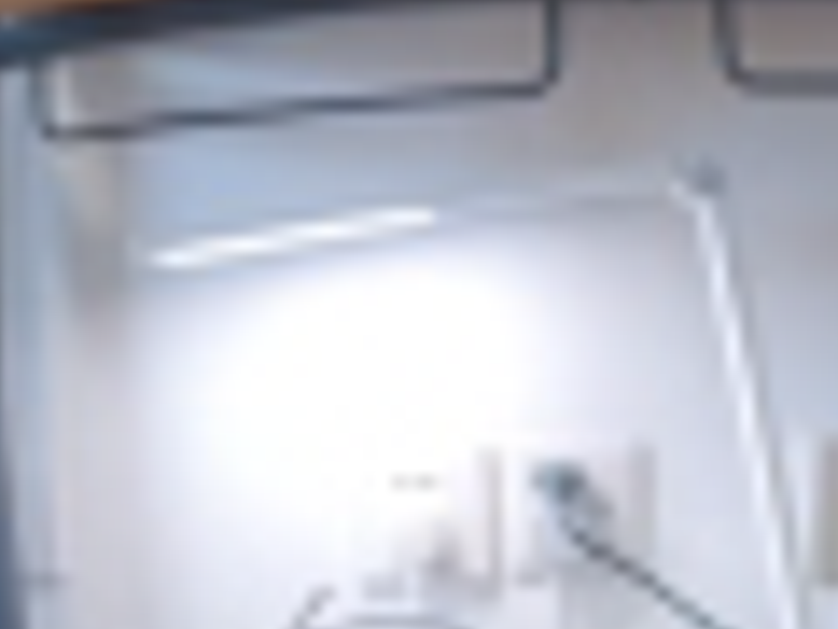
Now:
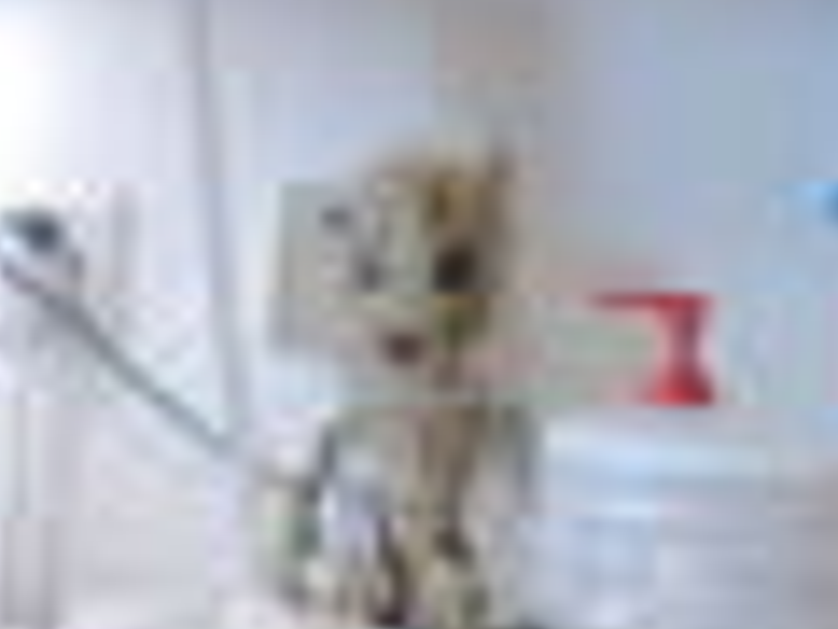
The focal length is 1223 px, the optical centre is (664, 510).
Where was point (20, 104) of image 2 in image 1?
[520, 361]
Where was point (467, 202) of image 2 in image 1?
out of view
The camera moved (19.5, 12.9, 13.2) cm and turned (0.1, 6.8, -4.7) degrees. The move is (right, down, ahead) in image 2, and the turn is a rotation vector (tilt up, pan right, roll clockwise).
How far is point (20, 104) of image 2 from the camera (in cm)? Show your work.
Match in image 1: (520, 361)
Lens distortion: too large to triangulate
Depth ≈ 59.3 cm
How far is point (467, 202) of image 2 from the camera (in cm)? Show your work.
Match in image 1: out of view, so can't triangulate
Depth ≈ 47.5 cm
